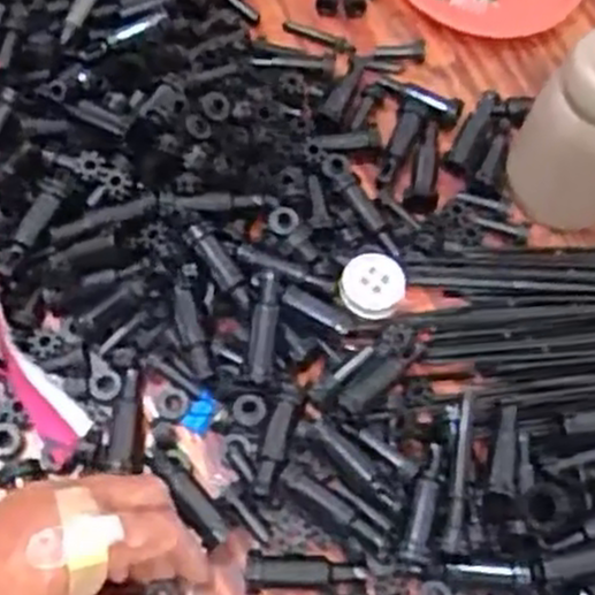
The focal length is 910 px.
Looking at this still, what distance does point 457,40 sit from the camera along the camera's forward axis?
2.353 ft

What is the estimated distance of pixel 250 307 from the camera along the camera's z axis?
22.14 inches

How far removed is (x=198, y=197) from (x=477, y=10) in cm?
31.0

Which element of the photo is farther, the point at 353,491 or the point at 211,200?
the point at 211,200

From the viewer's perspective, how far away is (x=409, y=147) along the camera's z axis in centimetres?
63.8

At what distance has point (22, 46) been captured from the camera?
2.030 ft

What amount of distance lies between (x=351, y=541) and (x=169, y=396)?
0.14 m

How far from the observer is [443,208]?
0.62 metres

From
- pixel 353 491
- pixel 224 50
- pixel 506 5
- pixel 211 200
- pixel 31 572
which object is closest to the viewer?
pixel 31 572

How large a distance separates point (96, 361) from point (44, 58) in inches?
8.52

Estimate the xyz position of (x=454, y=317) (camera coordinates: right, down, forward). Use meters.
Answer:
(0.101, 0.013, 0.587)

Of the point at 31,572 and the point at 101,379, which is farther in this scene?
the point at 101,379

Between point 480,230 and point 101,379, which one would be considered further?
point 480,230

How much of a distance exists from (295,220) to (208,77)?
12.5 cm

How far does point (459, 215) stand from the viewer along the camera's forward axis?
0.62 meters

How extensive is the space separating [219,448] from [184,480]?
0.04 m

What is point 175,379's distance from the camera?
566mm

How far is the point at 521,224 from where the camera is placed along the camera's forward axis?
0.62 m

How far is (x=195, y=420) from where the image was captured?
553 millimetres

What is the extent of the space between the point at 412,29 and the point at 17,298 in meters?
0.37

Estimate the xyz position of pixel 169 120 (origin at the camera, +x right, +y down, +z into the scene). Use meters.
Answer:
(-0.083, -0.116, 0.593)

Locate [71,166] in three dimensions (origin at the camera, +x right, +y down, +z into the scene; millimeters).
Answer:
(-145, -85, 592)

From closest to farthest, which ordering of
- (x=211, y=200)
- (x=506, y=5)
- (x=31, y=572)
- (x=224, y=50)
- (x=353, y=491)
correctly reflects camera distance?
1. (x=31, y=572)
2. (x=353, y=491)
3. (x=211, y=200)
4. (x=224, y=50)
5. (x=506, y=5)
